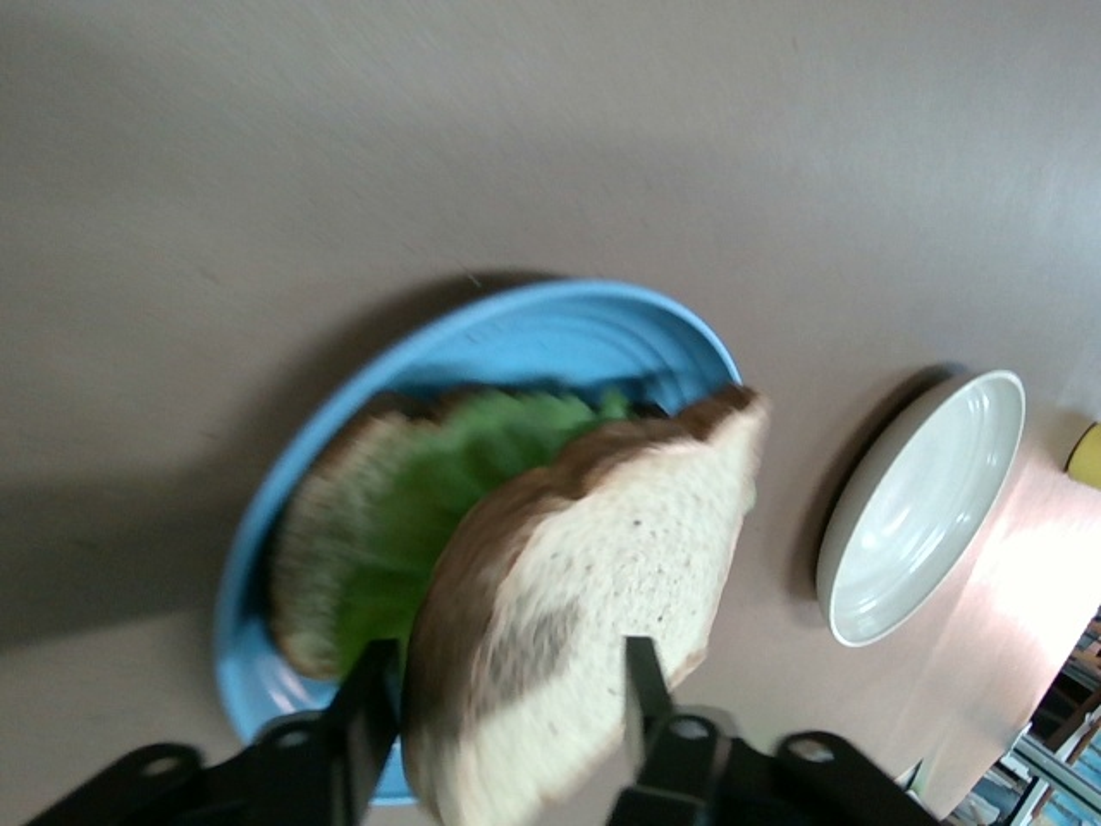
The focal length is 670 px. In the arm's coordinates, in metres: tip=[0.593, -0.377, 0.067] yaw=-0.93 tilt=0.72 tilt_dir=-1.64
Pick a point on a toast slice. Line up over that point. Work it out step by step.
Toast slice: pixel (329, 551)
Spot straight below the gripper: (514, 672)
Gap right in the image ≈ -0.028 m
Gap up in the image ≈ 0.020 m
Image right, in the arm's axes = (cos(yaw), sin(yaw)) = (cos(-0.93), sin(-0.93)) = (0.598, -0.802)
Image up, in the arm's axes = (-sin(yaw), cos(yaw)) = (0.802, 0.598)
Move = gap right × image right + gap up × image up = -0.028 × (0.598, -0.802) + 0.020 × (0.802, 0.598) = (-0.001, 0.034) m
New position = tip + move = (0.593, -0.377) + (-0.001, 0.034) = (0.592, -0.343) m
Distance to move = √((-0.001)² + 0.034²) = 0.034 m
Lined up before moving (within 0.02 m)? 0.034 ≥ 0.02, so no
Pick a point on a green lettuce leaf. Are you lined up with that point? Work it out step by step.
Green lettuce leaf: pixel (449, 499)
Spot straight below the gripper: (514, 672)
Gap right in the image ≈ 0.006 m (as if seen from straight overhead; perspective puts the point's pixel left of the landing spot)
Gap up in the image ≈ 0.026 m
Image right, in the arm's axes = (cos(yaw), sin(yaw)) = (cos(-0.93), sin(-0.93)) = (0.598, -0.802)
Image up, in the arm's axes = (-sin(yaw), cos(yaw)) = (0.802, 0.598)
Move = gap right × image right + gap up × image up = 0.006 × (0.598, -0.802) + 0.026 × (0.802, 0.598) = (0.024, 0.011) m
New position = tip + move = (0.593, -0.377) + (0.024, 0.011) = (0.617, -0.366) m
Distance to move = √(0.024² + 0.011²) = 0.026 m
Lined up (within 0.02 m)? 0.026 ≥ 0.02, so no
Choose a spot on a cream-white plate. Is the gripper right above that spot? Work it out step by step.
Cream-white plate: pixel (921, 506)
Spot straight below the gripper: (514, 672)
Gap right in the image ≈ 0.361 m
Gap up in the image ≈ -0.153 m (as if seen from straight overhead; perspective puts the point's pixel above the landing spot)
Image right, in the arm's axes = (cos(yaw), sin(yaw)) = (cos(-0.93), sin(-0.93)) = (0.598, -0.802)
Image up, in the arm's axes = (-sin(yaw), cos(yaw)) = (0.802, 0.598)
Move = gap right × image right + gap up × image up = 0.361 × (0.598, -0.802) + (-0.153) × (0.802, 0.598) = (0.093, -0.381) m
New position = tip + move = (0.593, -0.377) + (0.093, -0.381) = (0.686, -0.758) m
Distance to move = √(0.093² + (-0.381)²) = 0.392 m
Lined up (within 0.02 m)? 0.392 ≥ 0.02, so no
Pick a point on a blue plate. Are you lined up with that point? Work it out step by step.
Blue plate: pixel (568, 317)
Spot straight below the gripper: (514, 672)
Gap right in the image ≈ 0.060 m
Gap up in the image ≈ 0.060 m
Image right, in the arm's axes = (cos(yaw), sin(yaw)) = (cos(-0.93), sin(-0.93)) = (0.598, -0.802)
Image up, in the arm's axes = (-sin(yaw), cos(yaw)) = (0.802, 0.598)
Move = gap right × image right + gap up × image up = 0.060 × (0.598, -0.802) + 0.060 × (0.802, 0.598) = (0.084, -0.012) m
New position = tip + move = (0.593, -0.377) + (0.084, -0.012) = (0.677, -0.389) m
Distance to move = √(0.084² + (-0.012)²) = 0.085 m
Lined up (within 0.02 m)? 0.085 ≥ 0.02, so no
